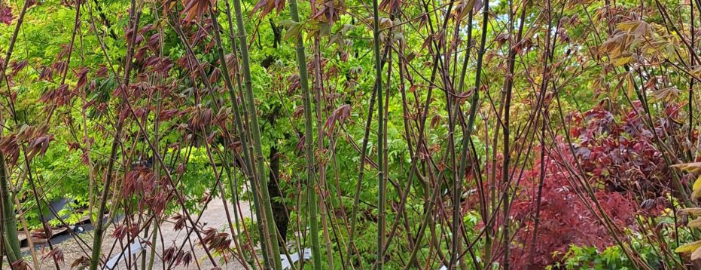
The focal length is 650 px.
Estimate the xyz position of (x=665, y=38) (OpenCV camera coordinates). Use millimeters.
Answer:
(1095, -335, 2311)

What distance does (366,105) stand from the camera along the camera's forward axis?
15.8ft

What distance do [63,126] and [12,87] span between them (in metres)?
1.76

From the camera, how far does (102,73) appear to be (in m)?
2.41

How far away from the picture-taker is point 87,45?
5.06m

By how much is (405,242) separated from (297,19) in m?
2.93

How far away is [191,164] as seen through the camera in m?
5.28

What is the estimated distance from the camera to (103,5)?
4.98m

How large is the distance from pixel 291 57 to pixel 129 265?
11.0ft

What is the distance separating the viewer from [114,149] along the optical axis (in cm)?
213

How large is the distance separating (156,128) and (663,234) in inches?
134

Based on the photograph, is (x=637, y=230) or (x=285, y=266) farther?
(x=285, y=266)

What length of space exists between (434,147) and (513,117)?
2.53 metres

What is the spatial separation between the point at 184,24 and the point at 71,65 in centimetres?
311

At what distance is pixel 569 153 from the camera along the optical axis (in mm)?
4591

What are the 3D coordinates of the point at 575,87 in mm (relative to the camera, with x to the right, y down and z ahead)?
(2450, -522, 7207)

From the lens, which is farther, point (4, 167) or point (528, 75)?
point (528, 75)

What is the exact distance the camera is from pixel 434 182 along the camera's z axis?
2.74 m

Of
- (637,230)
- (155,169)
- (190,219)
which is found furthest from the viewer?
(637,230)

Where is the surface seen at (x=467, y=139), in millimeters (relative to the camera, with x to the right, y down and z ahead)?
(314, 11, 1777)

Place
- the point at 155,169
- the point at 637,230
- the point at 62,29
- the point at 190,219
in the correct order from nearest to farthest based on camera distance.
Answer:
the point at 190,219 → the point at 155,169 → the point at 637,230 → the point at 62,29

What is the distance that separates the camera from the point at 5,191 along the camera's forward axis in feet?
6.54

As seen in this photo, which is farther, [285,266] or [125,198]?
[285,266]
